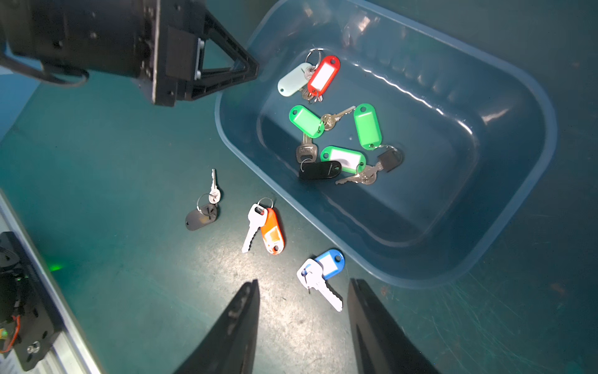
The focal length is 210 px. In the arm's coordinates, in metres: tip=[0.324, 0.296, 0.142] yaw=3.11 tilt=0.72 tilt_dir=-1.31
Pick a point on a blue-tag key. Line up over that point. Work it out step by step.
Blue-tag key: at (329, 263)
Spot straight below the gripper: (333, 263)
Offset right in the image ≈ -0.004 m
Offset up in the image ≈ -0.001 m
Image right, in the arm's axes = (cos(yaw), sin(yaw)) = (cos(3.11), sin(3.11)) = (-1.000, 0.032)
Image up, in the arm's axes = (-sin(yaw), cos(yaw)) = (-0.032, -1.000)
Move = offset right × image right + offset up × image up = -0.004 × (-1.000, 0.032) + (-0.001) × (-0.032, -1.000) = (0.004, 0.001) m
Goal = tip + move = (0.324, 0.296) + (0.004, 0.001) = (0.328, 0.297) m
Distance to move = √(0.004² + 0.001²) = 0.004 m
Lined up before the move (within 0.02 m)? 0.004 < 0.02, so yes
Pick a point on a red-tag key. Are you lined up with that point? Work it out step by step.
Red-tag key: at (271, 231)
Spot straight below the gripper: (333, 263)
Offset right in the image ≈ -0.068 m
Offset up in the image ≈ 0.030 m
Image right, in the arm's axes = (cos(yaw), sin(yaw)) = (cos(3.11), sin(3.11)) = (-1.000, 0.032)
Image up, in the arm's axes = (-sin(yaw), cos(yaw)) = (-0.032, -1.000)
Move = offset right × image right + offset up × image up = -0.068 × (-1.000, 0.032) + 0.030 × (-0.032, -1.000) = (0.067, -0.032) m
Goal = tip + move = (0.324, 0.296) + (0.067, -0.032) = (0.391, 0.264) m
Distance to move = √(0.067² + (-0.032)²) = 0.074 m
Lined up (within 0.02 m)? 0.074 ≥ 0.02, so no
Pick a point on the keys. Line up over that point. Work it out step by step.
Keys: at (329, 122)
Spot straight below the gripper: (333, 263)
Offset right in the image ≈ 0.001 m
Offset up in the image ≈ 0.143 m
Image right, in the arm's axes = (cos(yaw), sin(yaw)) = (cos(3.11), sin(3.11)) = (-1.000, 0.032)
Image up, in the arm's axes = (-sin(yaw), cos(yaw)) = (-0.032, -1.000)
Move = offset right × image right + offset up × image up = 0.001 × (-1.000, 0.032) + 0.143 × (-0.032, -1.000) = (-0.006, -0.143) m
Goal = tip + move = (0.324, 0.296) + (-0.006, -0.143) = (0.318, 0.153) m
Distance to move = √((-0.006)² + (-0.143)²) = 0.143 m
Lined up before the move (within 0.02 m)? 0.143 ≥ 0.02, so no
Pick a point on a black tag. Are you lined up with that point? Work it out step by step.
Black tag: at (321, 169)
Spot straight below the gripper: (333, 263)
Offset right in the image ≈ -0.010 m
Offset up in the image ≈ 0.091 m
Image right, in the arm's axes = (cos(yaw), sin(yaw)) = (cos(3.11), sin(3.11)) = (-1.000, 0.032)
Image up, in the arm's axes = (-sin(yaw), cos(yaw)) = (-0.032, -1.000)
Move = offset right × image right + offset up × image up = -0.010 × (-1.000, 0.032) + 0.091 × (-0.032, -1.000) = (0.007, -0.091) m
Goal = tip + move = (0.324, 0.296) + (0.007, -0.091) = (0.331, 0.205) m
Distance to move = √(0.007² + (-0.091)²) = 0.091 m
Lined up (within 0.02 m)? 0.091 ≥ 0.02, so no
